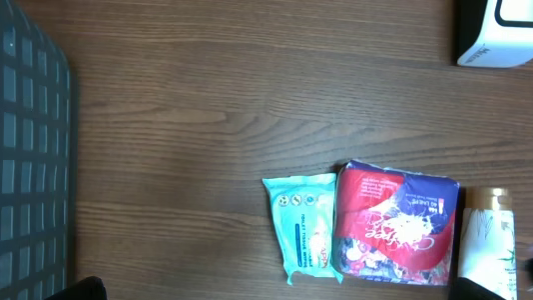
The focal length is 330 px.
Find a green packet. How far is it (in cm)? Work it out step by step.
Location: (301, 194)
Endpoints: (299, 176), (305, 273)
Size in pixels = sqrt((305 - 299)^2 + (273 - 176)^2) = 97 px
True size: about 11.4 cm
Depth = focal length * true size / size in pixels = 330 * 11.4 / 97 = 38.8 cm
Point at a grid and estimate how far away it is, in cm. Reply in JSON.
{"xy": [13, 136], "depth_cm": 25.8}
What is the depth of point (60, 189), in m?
0.342
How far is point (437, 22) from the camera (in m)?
0.414
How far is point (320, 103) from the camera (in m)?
0.407
